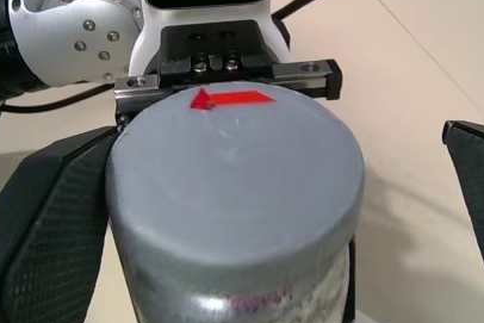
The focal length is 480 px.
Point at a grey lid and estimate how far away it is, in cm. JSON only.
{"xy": [235, 198], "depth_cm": 7.9}
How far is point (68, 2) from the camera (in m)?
0.216
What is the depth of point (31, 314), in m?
0.062
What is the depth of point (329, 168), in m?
0.085
